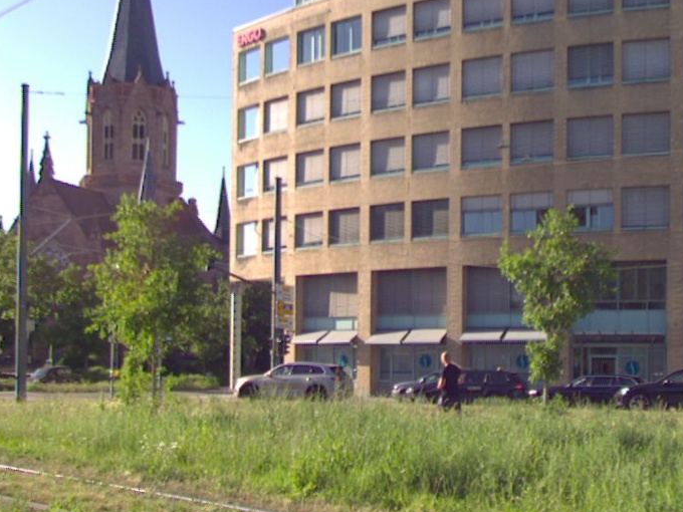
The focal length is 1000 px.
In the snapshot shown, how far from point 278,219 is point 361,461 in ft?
142

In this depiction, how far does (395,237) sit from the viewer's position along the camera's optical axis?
54.4m

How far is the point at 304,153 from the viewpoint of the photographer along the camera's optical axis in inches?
2308

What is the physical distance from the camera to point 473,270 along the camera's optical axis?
169 feet

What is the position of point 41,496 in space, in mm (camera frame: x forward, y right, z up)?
(10871, -3292, -2569)

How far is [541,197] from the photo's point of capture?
50.4 m

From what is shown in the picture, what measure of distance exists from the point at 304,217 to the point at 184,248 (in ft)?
125

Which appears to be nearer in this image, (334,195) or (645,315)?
(645,315)

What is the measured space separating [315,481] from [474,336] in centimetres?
4211

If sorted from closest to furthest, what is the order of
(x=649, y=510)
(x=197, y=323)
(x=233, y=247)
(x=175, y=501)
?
(x=649, y=510) → (x=175, y=501) → (x=197, y=323) → (x=233, y=247)

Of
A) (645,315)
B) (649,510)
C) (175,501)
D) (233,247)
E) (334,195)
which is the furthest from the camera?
(233,247)

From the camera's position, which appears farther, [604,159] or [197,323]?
[604,159]

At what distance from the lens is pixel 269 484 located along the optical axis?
11.2 m

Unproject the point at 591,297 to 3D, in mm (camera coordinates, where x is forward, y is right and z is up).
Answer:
(21415, 5344, -870)

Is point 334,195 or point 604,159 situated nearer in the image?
point 604,159

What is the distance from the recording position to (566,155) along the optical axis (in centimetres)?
5026

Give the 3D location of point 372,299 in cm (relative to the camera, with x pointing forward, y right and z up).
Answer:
(5480, 166, -237)

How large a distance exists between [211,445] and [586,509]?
6578 millimetres

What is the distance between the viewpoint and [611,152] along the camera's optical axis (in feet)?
162

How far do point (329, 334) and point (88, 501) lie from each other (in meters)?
46.7

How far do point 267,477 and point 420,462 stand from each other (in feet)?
8.07

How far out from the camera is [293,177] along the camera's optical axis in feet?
194

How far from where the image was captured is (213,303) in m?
21.3
